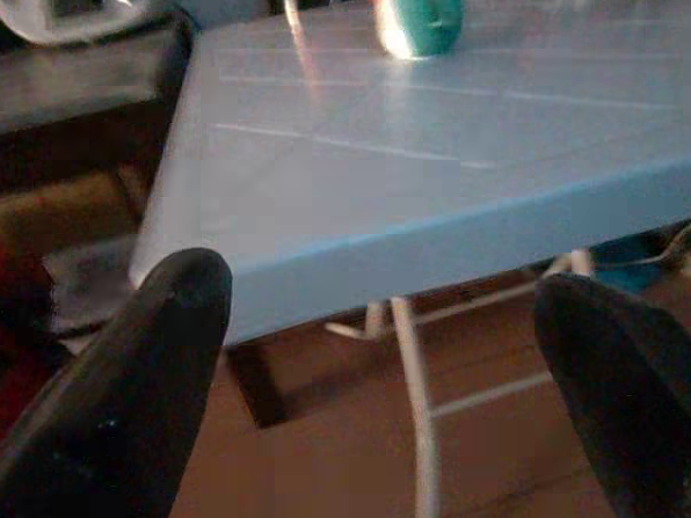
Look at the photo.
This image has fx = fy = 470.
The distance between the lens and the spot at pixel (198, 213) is 0.243 metres.
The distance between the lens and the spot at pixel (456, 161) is 0.247 metres.
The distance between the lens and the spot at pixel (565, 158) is 0.235 metres.
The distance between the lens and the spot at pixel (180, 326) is 0.076 metres.
